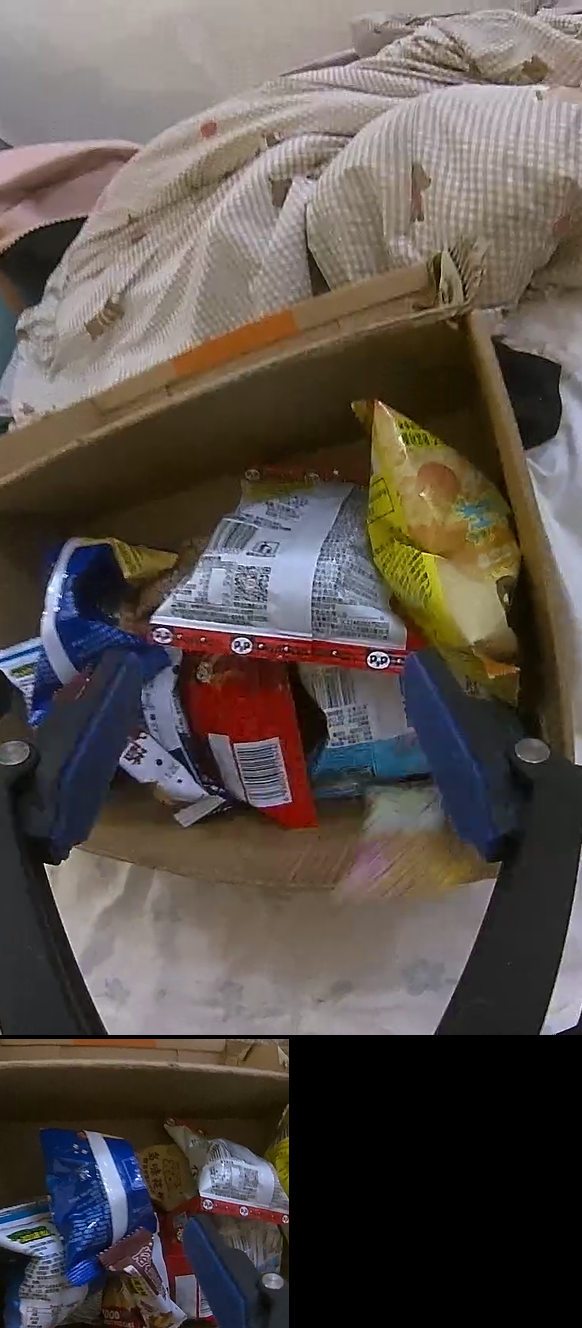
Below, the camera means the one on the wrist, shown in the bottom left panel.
Camera-to-blue packet near <100, 1193> range in cm?
16.9 cm
In this picture, how far from the camera is the brown packet near <142, 1279> in cm?
16.9 cm
Between the surface at <116, 1041> and the surface at <137, 1177>, which is at greater depth?
the surface at <116, 1041>
What distance separates the blue packet near <100, 1193> from the surface at <116, 1041> in cm?
23.5 cm
